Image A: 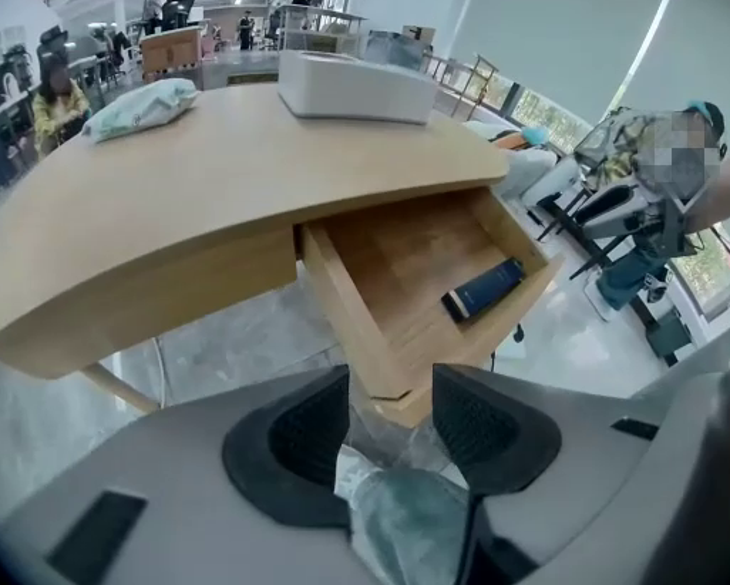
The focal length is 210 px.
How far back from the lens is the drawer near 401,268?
297 millimeters
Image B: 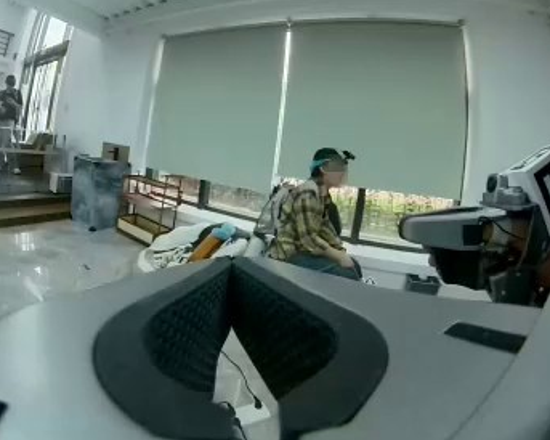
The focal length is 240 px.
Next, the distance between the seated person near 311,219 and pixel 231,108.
1624 millimeters
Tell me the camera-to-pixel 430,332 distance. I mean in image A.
266 millimeters
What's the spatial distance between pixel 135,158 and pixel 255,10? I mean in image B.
2395 millimeters
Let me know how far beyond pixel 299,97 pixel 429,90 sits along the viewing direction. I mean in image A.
45 millimeters
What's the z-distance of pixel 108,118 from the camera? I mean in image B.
2752 millimeters
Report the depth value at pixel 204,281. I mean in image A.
186 millimeters
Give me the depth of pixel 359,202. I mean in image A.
185 millimeters
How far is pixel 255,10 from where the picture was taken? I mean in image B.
1991 millimeters
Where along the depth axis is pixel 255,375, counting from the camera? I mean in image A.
506 millimeters
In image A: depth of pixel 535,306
780 millimeters
